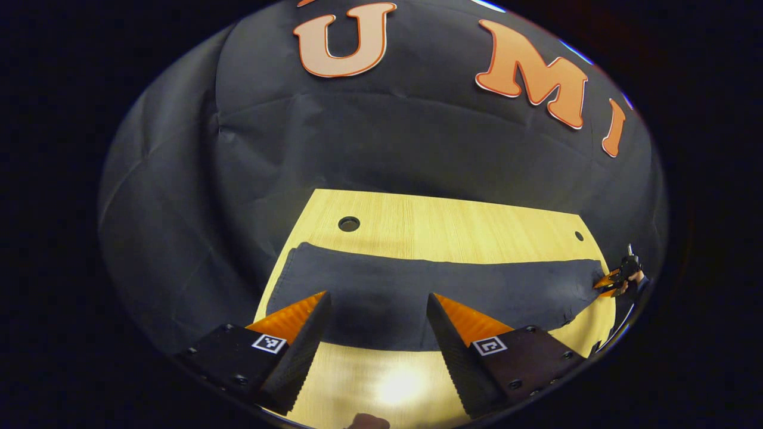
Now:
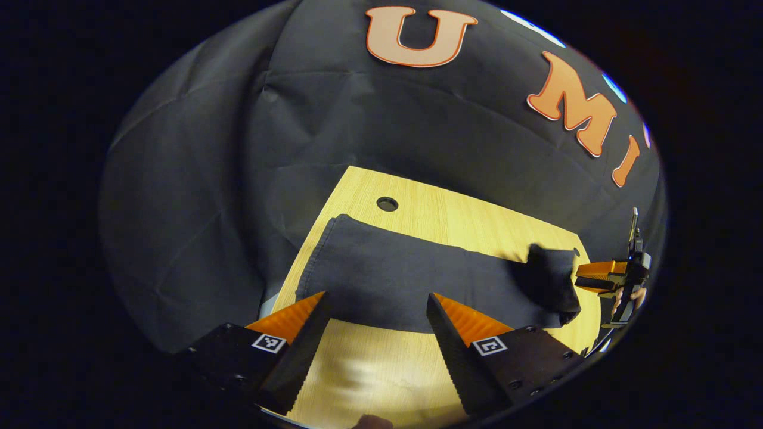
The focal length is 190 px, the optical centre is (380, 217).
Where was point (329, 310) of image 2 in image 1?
hidden
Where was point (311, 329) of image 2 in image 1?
on the gripper
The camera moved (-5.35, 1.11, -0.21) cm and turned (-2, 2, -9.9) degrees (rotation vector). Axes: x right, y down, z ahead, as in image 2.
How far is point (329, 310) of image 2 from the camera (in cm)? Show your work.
In image 1: hidden, so can't triangulate
Depth ≈ 11.9 cm
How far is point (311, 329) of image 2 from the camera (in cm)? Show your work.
In image 1: it moves with the camera, so can't triangulate
Depth ≈ 8.6 cm
